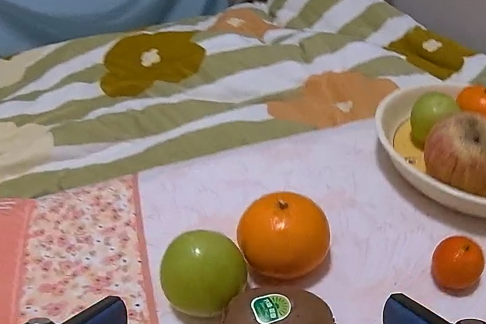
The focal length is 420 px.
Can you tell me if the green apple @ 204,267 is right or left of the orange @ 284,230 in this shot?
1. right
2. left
2
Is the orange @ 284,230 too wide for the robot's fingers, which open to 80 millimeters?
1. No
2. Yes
1
